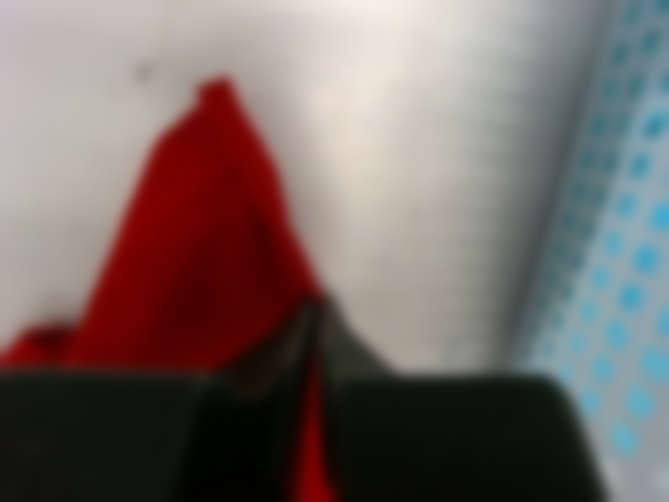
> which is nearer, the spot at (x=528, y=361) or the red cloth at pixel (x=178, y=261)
the red cloth at pixel (x=178, y=261)
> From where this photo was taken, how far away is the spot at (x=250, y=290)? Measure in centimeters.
roughly 14.0 centimeters
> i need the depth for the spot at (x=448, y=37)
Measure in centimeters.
roughly 13.0 centimeters
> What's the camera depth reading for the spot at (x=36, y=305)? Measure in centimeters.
roughly 12.9 centimeters
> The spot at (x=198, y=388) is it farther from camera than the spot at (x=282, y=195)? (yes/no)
no
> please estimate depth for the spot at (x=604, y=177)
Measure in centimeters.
roughly 12.0 centimeters
